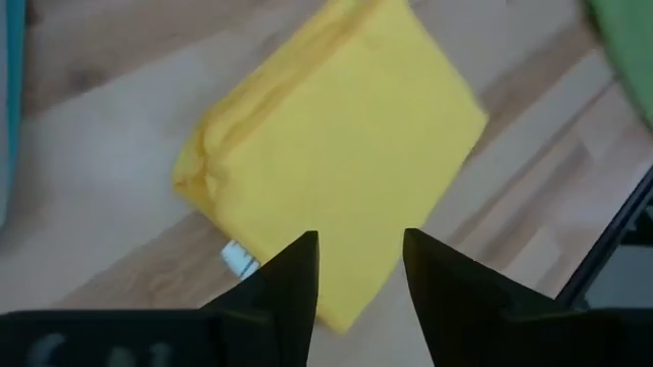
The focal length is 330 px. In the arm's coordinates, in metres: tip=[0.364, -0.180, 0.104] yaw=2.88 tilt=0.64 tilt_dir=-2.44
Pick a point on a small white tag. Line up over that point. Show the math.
Small white tag: pixel (238, 258)
Spot straight below the gripper: (277, 242)
Gap right in the picture ≈ -0.024 m
Gap up in the picture ≈ -0.010 m
Picture right, in the arm's axes = (cos(yaw), sin(yaw)) = (cos(2.88), sin(2.88)) = (-0.966, 0.259)
Picture up, in the arm's axes = (-sin(yaw), cos(yaw)) = (-0.259, -0.966)
Move = gap right × picture right + gap up × picture up = -0.024 × (-0.966, 0.259) + (-0.010) × (-0.259, -0.966) = (0.026, 0.003) m
New position = tip + move = (0.364, -0.180) + (0.026, 0.003) = (0.390, -0.177) m
Length of the move = √(0.026² + 0.003²) = 0.026 m
Lined up before the move (within 0.02 m)? 0.026 ≥ 0.02, so no
